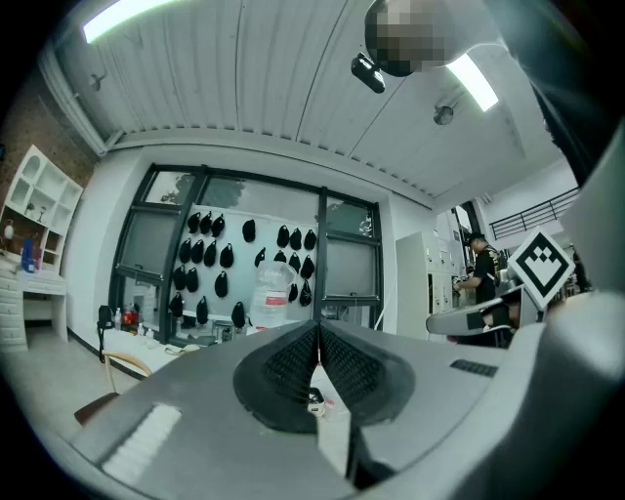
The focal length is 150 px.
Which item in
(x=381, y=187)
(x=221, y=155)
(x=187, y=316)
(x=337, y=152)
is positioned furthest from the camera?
(x=381, y=187)

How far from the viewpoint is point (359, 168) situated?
1.885m

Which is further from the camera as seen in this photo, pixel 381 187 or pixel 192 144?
pixel 381 187

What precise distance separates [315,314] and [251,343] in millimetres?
1650

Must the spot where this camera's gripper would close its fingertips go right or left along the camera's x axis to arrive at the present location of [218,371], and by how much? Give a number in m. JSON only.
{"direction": "left", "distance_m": 0.051}

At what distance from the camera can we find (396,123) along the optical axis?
121.1 cm

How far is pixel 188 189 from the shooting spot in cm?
150.7

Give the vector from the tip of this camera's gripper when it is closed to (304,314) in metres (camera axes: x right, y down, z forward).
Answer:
(-0.139, 0.722, 1.508)

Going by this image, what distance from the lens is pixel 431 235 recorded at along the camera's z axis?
1.497 meters

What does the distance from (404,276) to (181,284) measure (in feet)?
8.307

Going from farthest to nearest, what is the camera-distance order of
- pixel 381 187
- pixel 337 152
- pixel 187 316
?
pixel 381 187 > pixel 337 152 > pixel 187 316

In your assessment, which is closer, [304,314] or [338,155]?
[304,314]

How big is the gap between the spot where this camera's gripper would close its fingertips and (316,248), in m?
1.695

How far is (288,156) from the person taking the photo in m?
1.623

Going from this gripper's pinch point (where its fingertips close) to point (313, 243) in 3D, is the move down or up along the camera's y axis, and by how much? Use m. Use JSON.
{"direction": "up", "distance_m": 0.109}

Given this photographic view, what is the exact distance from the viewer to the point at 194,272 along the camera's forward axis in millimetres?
1310

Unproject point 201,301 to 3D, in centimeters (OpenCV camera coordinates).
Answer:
(-120.0, 56.2, 128.3)

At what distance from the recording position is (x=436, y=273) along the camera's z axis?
1.359 meters

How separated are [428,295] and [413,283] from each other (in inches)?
8.74

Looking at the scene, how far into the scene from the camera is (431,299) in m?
1.265

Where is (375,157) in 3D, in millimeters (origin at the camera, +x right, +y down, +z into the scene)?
(822, -1243, 1760)

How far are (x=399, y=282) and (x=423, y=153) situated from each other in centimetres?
173.5

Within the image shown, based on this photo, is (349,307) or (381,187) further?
(381,187)

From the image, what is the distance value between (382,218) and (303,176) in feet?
4.324

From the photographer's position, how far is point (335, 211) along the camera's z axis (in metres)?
2.080

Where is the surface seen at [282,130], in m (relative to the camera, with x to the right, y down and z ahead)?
(-0.390, -1.406, 1.464)

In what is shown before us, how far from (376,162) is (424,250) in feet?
4.455
